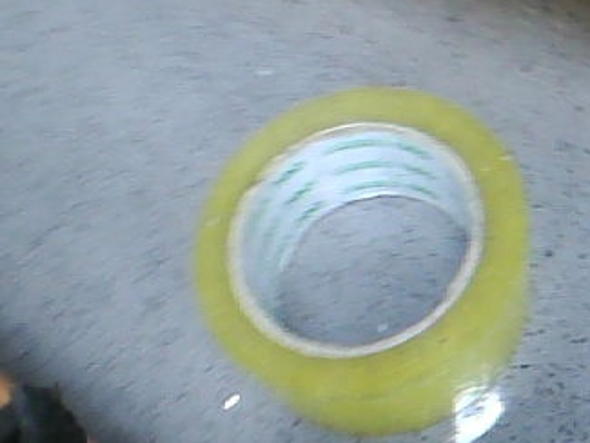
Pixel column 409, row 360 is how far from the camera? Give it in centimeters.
26.1
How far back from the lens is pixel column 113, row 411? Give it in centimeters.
33.3
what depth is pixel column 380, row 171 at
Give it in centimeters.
32.5
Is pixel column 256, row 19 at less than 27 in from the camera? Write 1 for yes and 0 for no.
1
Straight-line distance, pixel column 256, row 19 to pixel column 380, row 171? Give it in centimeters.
11.3
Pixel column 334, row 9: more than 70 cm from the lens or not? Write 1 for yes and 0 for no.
0
